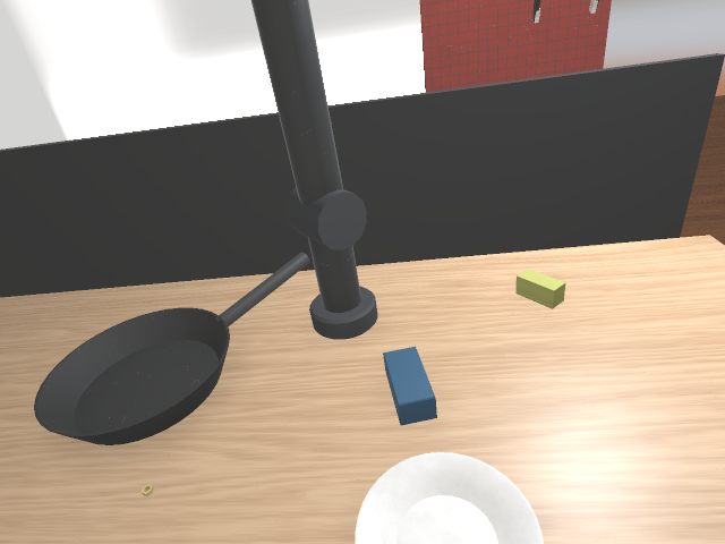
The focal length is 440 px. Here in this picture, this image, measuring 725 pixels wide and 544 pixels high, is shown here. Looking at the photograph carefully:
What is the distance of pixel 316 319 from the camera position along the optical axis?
0.628 metres

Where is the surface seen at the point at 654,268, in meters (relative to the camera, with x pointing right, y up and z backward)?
(0.449, 0.006, -0.678)

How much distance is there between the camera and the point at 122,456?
0.501 meters

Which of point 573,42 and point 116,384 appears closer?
point 116,384

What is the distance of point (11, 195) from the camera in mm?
884

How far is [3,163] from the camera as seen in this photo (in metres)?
0.851

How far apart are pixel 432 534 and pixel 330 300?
32.2 centimetres

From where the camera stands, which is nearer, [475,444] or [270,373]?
[475,444]

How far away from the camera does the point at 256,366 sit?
1.984ft

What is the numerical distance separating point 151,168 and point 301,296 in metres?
0.393

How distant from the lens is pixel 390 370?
20.28 inches

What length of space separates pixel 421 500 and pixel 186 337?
43.7 cm

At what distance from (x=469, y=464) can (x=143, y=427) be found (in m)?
0.356

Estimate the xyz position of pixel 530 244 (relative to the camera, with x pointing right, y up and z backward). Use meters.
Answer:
(0.332, 0.055, -0.868)

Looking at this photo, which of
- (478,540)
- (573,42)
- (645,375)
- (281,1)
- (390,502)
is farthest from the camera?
(573,42)

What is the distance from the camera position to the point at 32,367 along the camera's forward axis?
0.674 metres

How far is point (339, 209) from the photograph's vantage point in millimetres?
543
